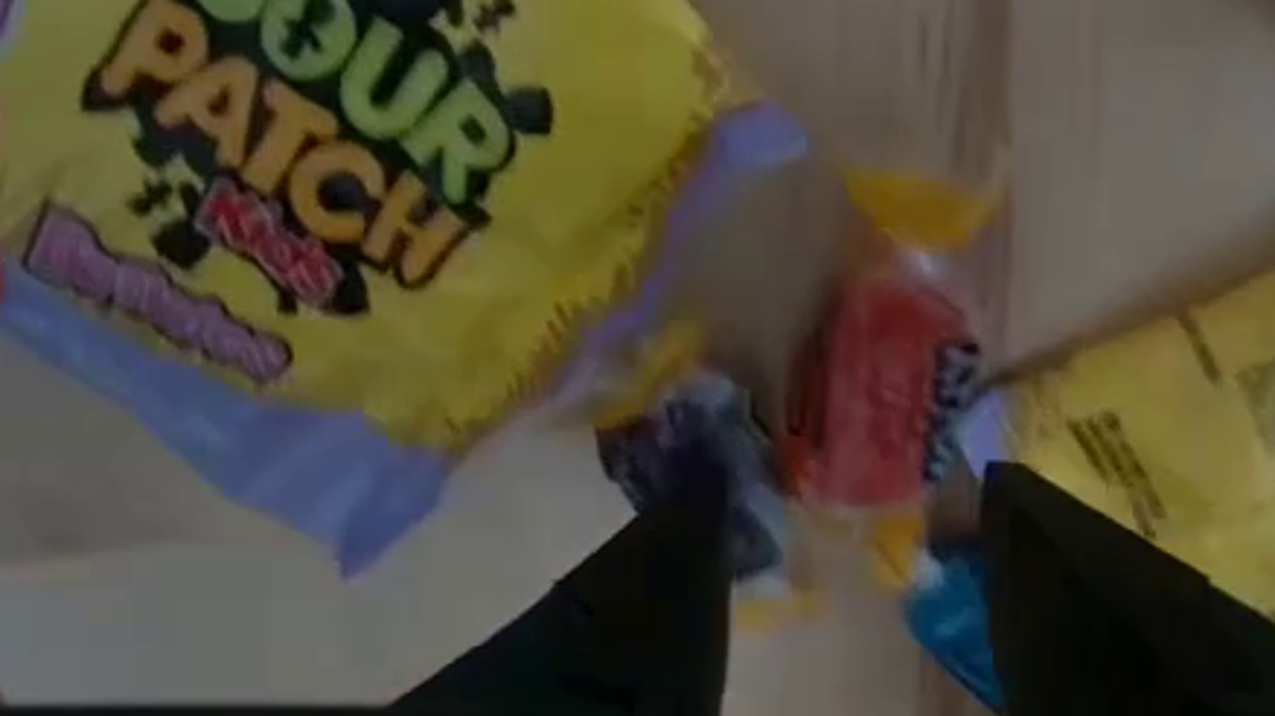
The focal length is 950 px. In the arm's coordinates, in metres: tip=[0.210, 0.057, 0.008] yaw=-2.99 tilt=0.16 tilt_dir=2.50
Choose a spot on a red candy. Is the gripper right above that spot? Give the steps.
Red candy: at (868, 379)
Spot straight below the gripper: (824, 462)
Offset right in the picture ≈ 0.006 m
Offset up in the picture ≈ 0.011 m
Picture right, in the arm's axes = (cos(yaw), sin(yaw)) = (cos(-2.99), sin(-2.99)) = (-0.989, -0.151)
Picture up, in the arm's axes = (-sin(yaw), cos(yaw)) = (0.151, -0.989)
Move = offset right * picture right + offset up * picture up = 0.006 * (-0.989, -0.151) + 0.011 * (0.151, -0.989) = (-0.004, -0.012) m
Goal = tip + move = (0.210, 0.057) + (-0.004, -0.012) = (0.206, 0.045) m
Length of the move = sqrt((-0.004)^2 + (-0.012)^2) = 0.013 m
Lined up (within 0.02 m)? 0.013 < 0.02, so yes
